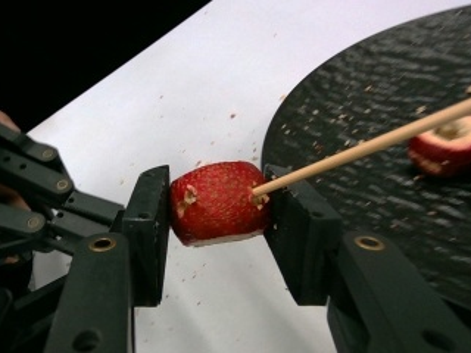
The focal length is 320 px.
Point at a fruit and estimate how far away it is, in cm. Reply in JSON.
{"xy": [220, 215], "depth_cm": 8.5}
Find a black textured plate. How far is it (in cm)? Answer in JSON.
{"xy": [417, 68], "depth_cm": 19.5}
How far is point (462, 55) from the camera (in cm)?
18.5
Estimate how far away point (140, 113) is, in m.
0.352
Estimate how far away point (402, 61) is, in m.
0.201
